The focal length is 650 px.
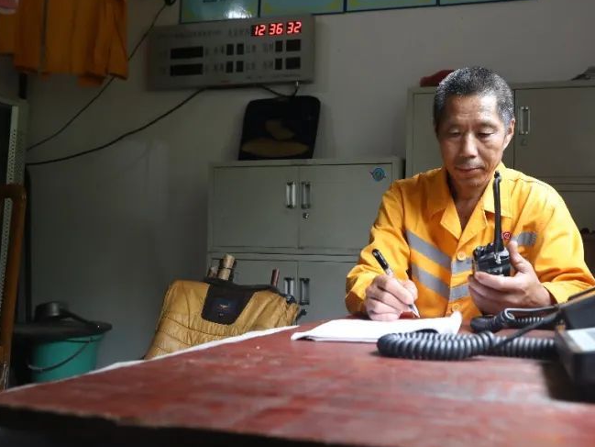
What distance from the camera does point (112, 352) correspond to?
13.2ft

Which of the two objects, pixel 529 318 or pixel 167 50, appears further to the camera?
pixel 167 50

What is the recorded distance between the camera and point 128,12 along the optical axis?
13.2 ft

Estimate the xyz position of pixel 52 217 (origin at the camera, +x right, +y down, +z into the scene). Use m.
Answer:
(-1.50, -0.05, 4.24)

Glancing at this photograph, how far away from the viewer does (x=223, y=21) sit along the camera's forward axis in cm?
375

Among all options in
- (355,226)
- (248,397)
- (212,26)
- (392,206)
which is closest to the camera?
(248,397)

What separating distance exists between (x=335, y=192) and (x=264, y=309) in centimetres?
86

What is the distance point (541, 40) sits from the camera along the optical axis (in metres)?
3.10

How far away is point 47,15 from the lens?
11.8 ft

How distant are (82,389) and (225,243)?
269 cm

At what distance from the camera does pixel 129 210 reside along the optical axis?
4.05 meters

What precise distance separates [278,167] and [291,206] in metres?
0.21

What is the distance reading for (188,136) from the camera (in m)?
3.88

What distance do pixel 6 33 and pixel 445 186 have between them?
290cm

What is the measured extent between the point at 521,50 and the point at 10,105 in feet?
8.65

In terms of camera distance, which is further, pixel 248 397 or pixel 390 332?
pixel 390 332

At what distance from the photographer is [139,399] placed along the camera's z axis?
0.55 meters

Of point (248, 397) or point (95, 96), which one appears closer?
point (248, 397)

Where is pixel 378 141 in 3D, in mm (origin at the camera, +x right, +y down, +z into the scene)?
(432, -437, 3436)

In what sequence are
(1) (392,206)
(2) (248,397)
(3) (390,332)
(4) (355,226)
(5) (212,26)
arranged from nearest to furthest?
(2) (248,397), (3) (390,332), (1) (392,206), (4) (355,226), (5) (212,26)

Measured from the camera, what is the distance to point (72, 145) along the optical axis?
13.8ft

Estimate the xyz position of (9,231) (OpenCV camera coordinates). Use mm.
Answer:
(-1378, 33, 3328)

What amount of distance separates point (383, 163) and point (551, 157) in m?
0.76
